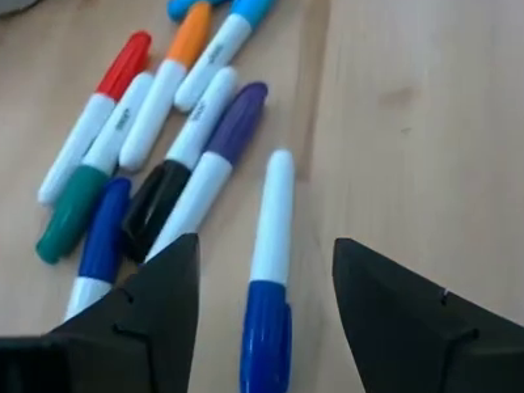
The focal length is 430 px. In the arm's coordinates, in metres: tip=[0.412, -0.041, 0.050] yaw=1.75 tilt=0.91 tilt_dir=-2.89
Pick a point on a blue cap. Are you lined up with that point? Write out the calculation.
Blue cap: pixel (262, 287)
Where the gripper would land if lowered vertically: (273, 287)
Error right in the picture ≈ -0.004 m
Error up in the picture ≈ 0.000 m
Picture right, in the arm's axes = (cos(yaw), sin(yaw)) = (cos(1.75), sin(1.75)) = (-0.178, 0.984)
Picture up, in the arm's axes = (-sin(yaw), cos(yaw)) = (-0.984, -0.178)
Move = error right × picture right + error up × picture up = -0.004 × (-0.178, 0.984) + 0.000 × (-0.984, -0.178) = (0.001, -0.004) m
Target = tip + move = (0.412, -0.041) + (0.001, -0.004) = (0.413, -0.045) m
Length of the move = √(0.001² + (-0.004)²) = 0.004 m
Lined up (within 0.02 m)? 0.004 < 0.02, so yes
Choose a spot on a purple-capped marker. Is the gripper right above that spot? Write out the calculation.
Purple-capped marker: pixel (210, 157)
Where the gripper would land if lowered vertically: (273, 287)
Error right in the picture ≈ -0.021 m
Error up in the picture ≈ 0.048 m
Picture right, in the arm's axes = (cos(yaw), sin(yaw)) = (cos(1.75), sin(1.75)) = (-0.178, 0.984)
Picture up, in the arm's axes = (-sin(yaw), cos(yaw)) = (-0.984, -0.178)
Move = error right × picture right + error up × picture up = -0.021 × (-0.178, 0.984) + 0.048 × (-0.984, -0.178) = (-0.043, -0.029) m
Target = tip + move = (0.412, -0.041) + (-0.043, -0.029) = (0.369, -0.070) m
Length of the move = √((-0.043)² + (-0.029)²) = 0.052 m
Lined up (within 0.02 m)? 0.052 ≥ 0.02, so no
